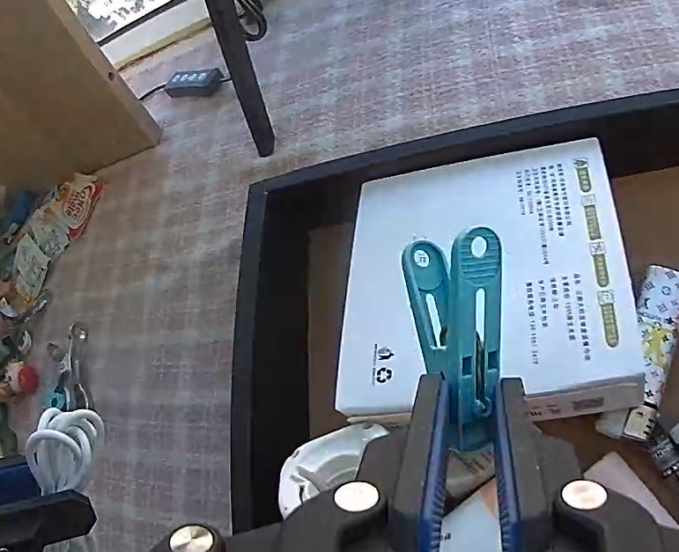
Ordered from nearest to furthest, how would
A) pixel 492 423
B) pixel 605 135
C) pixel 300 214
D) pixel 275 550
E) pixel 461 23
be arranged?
pixel 275 550 < pixel 492 423 < pixel 605 135 < pixel 300 214 < pixel 461 23

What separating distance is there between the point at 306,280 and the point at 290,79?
16.9 cm

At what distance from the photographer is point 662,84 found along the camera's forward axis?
0.25 metres

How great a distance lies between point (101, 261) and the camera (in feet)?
1.39

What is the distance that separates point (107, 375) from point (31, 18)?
0.902 ft

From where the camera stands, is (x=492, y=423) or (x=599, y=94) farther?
(x=599, y=94)

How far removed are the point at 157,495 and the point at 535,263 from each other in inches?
10.71

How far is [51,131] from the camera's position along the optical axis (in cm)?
43.9

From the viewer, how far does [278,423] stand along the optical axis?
26.0 centimetres

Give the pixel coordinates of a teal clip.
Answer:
(455, 314)

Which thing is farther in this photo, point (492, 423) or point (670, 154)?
point (670, 154)

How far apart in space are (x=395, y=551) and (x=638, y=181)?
0.772 feet

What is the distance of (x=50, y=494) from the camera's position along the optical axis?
0.16 meters

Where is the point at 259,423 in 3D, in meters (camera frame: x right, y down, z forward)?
(-0.040, 0.069, 0.249)

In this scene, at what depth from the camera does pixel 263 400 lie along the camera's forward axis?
0.26 metres

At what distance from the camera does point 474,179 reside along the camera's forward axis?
241 millimetres

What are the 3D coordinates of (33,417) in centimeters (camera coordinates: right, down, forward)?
(-27.4, 12.2, 41.0)

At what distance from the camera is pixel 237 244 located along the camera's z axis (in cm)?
35.1
